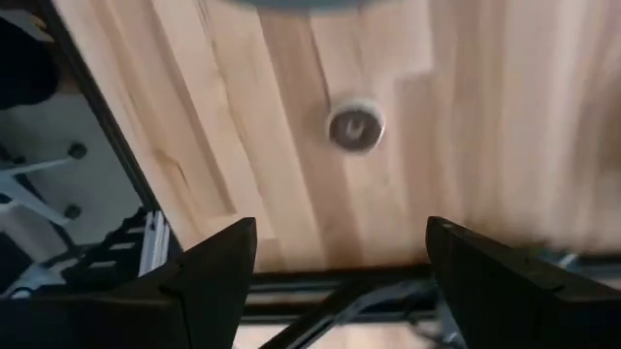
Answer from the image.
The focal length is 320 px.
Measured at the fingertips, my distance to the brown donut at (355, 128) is 17 cm.
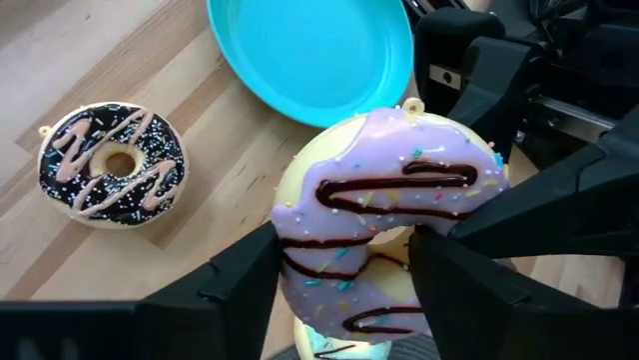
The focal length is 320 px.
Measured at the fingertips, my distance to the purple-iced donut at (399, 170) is 3 cm.
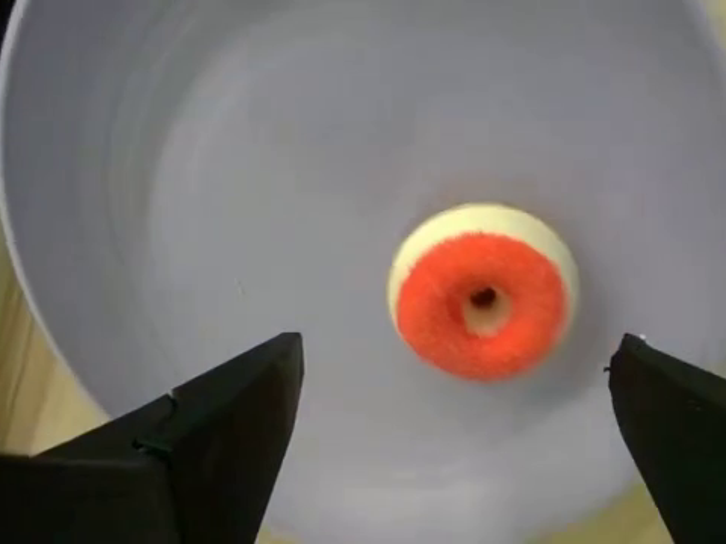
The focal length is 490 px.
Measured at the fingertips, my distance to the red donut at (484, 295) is 2 cm.
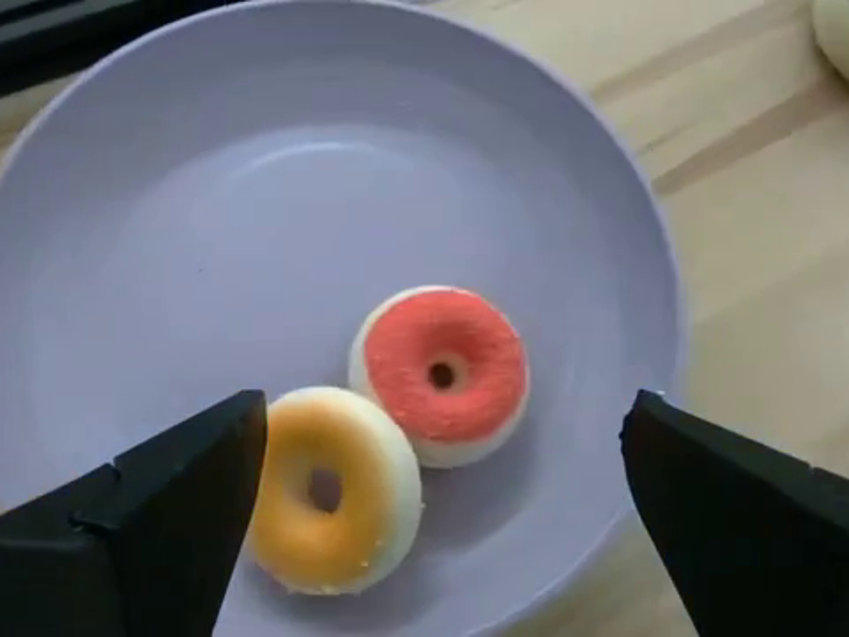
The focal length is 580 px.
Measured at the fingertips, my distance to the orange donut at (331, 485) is 5 cm.
